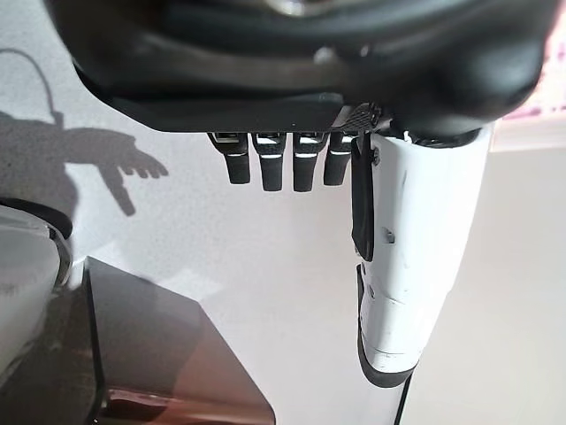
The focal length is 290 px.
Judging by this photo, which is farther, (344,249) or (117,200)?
(344,249)

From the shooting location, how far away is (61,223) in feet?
1.71

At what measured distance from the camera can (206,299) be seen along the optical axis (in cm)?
74.4

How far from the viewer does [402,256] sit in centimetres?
7.7

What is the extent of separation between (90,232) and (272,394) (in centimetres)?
76.3

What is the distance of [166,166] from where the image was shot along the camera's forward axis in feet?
2.10

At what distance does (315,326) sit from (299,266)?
264 mm

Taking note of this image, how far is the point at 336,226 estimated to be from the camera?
1099 mm

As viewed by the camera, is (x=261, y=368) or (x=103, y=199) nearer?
(x=103, y=199)

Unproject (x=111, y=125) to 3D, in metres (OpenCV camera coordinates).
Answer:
(-0.352, -0.162, 0.563)

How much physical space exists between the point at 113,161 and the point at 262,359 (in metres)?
0.71

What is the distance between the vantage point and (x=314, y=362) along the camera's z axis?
3.555ft

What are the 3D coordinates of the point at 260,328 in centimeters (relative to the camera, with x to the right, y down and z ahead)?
(-9.5, 36.9, 88.2)

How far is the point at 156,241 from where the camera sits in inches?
25.35

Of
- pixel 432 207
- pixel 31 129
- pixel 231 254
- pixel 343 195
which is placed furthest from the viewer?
pixel 343 195

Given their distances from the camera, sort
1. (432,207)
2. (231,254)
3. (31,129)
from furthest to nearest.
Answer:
1. (231,254)
2. (31,129)
3. (432,207)

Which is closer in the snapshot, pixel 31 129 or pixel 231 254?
pixel 31 129

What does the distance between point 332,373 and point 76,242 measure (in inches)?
41.16

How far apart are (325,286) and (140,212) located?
0.71m

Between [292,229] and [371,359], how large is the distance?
0.83 metres

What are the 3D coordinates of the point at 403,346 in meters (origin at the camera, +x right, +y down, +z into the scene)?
(0.037, 0.046, 0.096)

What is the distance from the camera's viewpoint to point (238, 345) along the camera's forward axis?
0.83 m

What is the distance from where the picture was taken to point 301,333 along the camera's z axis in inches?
39.95
